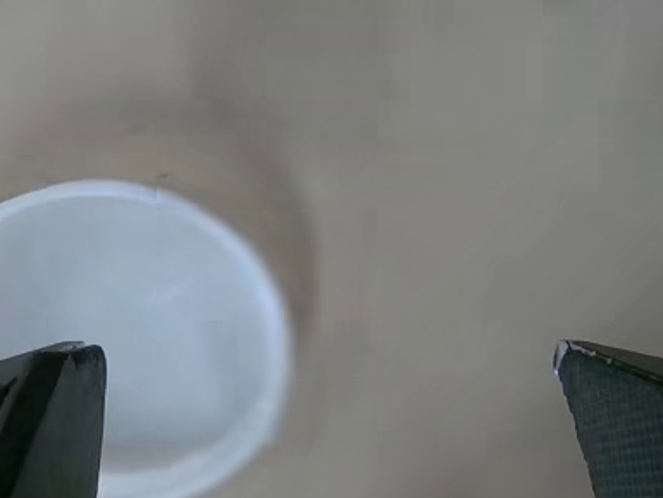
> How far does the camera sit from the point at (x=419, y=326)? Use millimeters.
129 mm.
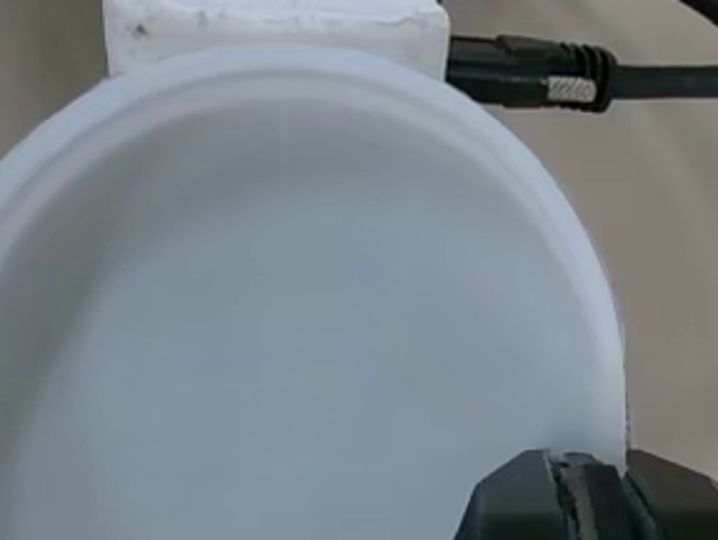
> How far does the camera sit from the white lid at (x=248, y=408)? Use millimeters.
107 mm.
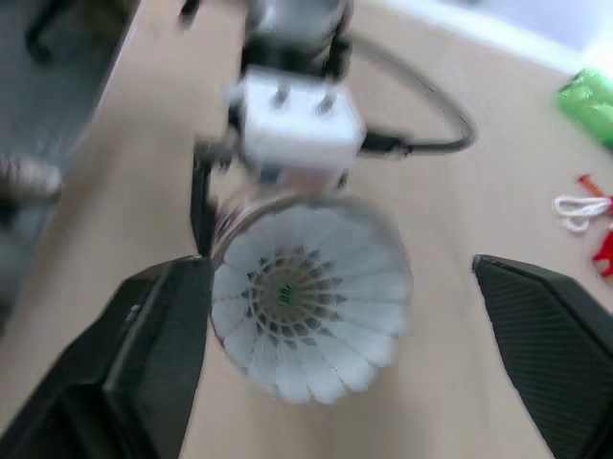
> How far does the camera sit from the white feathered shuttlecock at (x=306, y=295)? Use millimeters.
144 mm.
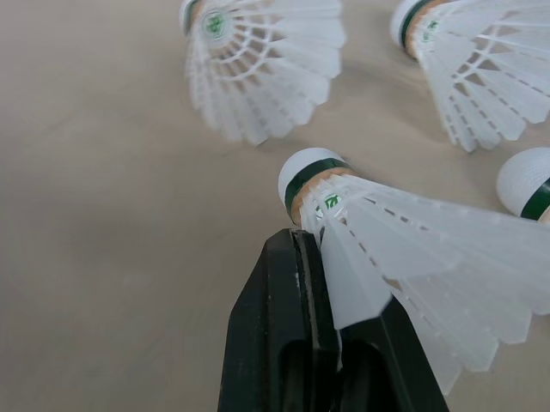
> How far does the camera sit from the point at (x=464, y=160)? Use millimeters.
135 mm.
